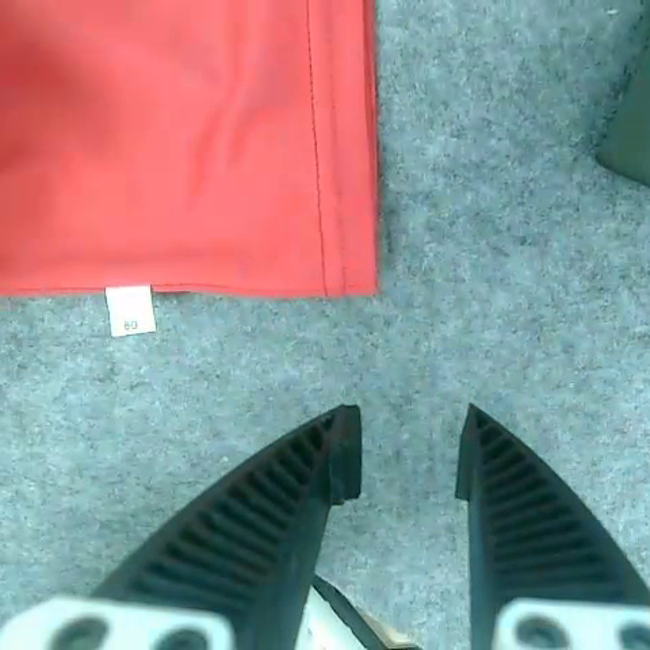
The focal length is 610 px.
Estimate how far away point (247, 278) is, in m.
0.21
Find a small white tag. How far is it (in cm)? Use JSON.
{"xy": [129, 308], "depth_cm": 21.9}
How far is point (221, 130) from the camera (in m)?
0.20
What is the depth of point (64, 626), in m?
0.07
